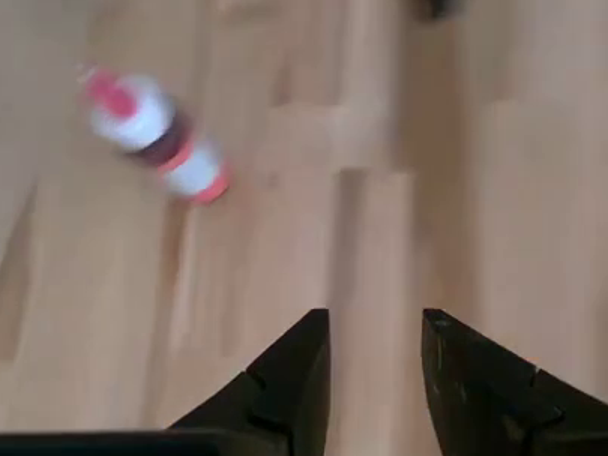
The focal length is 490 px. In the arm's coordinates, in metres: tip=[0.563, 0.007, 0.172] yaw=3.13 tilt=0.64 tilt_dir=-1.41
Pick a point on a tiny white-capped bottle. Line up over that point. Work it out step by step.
Tiny white-capped bottle: pixel (140, 120)
Where the gripper would land: (392, 358)
Error right in the picture ≈ -0.101 m
Error up in the picture ≈ 0.093 m
Picture right, in the arm's axes = (cos(yaw), sin(yaw)) = (cos(3.13), sin(3.13)) = (-1.000, 0.012)
Picture up, in the arm's axes = (-sin(yaw), cos(yaw)) = (-0.012, -1.000)
Move = error right · picture right + error up · picture up = -0.101 · (-1.000, 0.012) + 0.093 · (-0.012, -1.000) = (0.100, -0.094) m
New position = tip + move = (0.563, 0.007) + (0.100, -0.094) = (0.663, -0.087) m
Length of the move = √(0.100² + (-0.094)²) = 0.137 m
Already lined up (within 0.02 m)? 0.137 ≥ 0.02, so no
